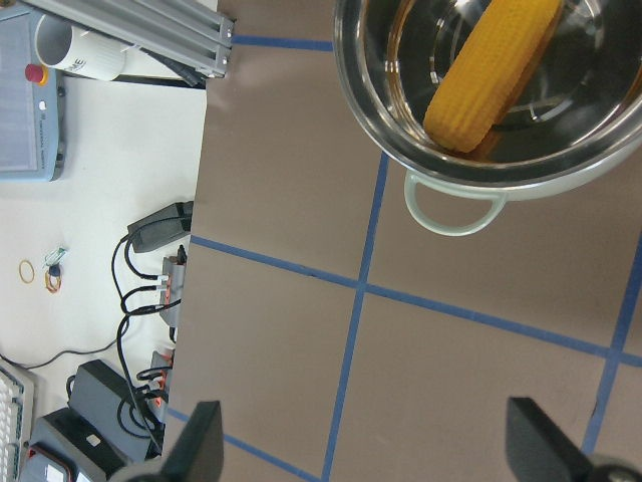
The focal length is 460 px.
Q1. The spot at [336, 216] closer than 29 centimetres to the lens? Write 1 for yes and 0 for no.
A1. 0

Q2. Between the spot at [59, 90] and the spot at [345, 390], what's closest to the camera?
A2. The spot at [345, 390]

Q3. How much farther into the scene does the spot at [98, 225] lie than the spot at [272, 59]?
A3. 23.7 centimetres

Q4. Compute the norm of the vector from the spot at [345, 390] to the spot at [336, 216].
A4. 19.1 centimetres

